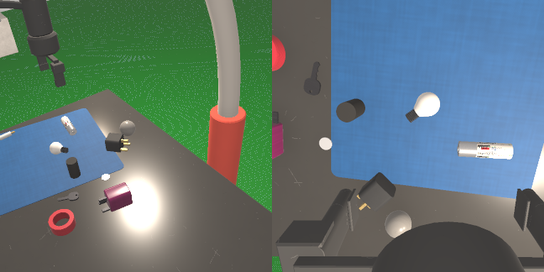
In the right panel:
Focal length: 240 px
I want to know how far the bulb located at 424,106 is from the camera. 295 mm
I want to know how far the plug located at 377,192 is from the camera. 326 mm
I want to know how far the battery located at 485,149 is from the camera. 311 mm
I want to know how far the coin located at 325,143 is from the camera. 350 mm
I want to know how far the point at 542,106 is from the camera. 310 mm
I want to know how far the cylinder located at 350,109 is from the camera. 292 mm
